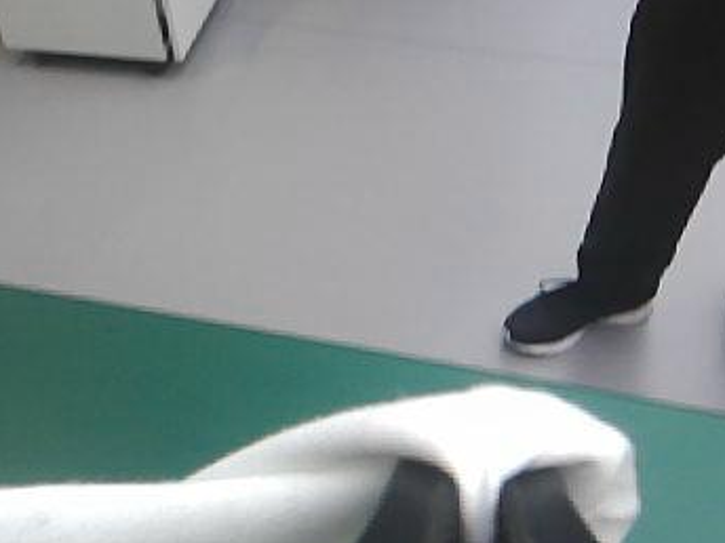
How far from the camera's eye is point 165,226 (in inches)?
79.92

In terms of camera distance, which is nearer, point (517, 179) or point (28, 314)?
point (28, 314)

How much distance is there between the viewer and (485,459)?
0.365ft

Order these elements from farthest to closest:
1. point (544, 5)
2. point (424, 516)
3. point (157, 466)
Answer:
point (544, 5) > point (157, 466) > point (424, 516)

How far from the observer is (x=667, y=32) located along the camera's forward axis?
122.9cm

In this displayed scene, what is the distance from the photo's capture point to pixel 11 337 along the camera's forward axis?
2.427 ft

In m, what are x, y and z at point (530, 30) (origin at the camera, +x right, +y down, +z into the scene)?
(0.400, -0.578, 2.456)

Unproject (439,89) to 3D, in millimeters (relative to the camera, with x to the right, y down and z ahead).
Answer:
(171, -406, 2303)

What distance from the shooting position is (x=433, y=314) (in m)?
1.814

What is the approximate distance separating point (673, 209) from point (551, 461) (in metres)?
1.418

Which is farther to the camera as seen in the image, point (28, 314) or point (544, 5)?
point (544, 5)

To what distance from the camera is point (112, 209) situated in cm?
208.1

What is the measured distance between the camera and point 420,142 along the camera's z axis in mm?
2172

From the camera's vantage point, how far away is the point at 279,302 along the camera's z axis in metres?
1.866

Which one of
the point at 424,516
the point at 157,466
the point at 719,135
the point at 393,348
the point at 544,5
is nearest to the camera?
the point at 424,516

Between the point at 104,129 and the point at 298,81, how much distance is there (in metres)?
0.427

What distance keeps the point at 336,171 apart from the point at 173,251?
367 mm

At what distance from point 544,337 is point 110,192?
3.074 feet

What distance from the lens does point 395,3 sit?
8.445 ft

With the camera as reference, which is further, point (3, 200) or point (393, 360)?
point (3, 200)

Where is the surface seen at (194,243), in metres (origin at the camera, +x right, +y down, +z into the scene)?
(-0.311, -0.054, 1.990)

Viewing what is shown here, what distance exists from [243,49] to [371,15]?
32.6cm

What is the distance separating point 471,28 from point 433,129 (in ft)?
1.354
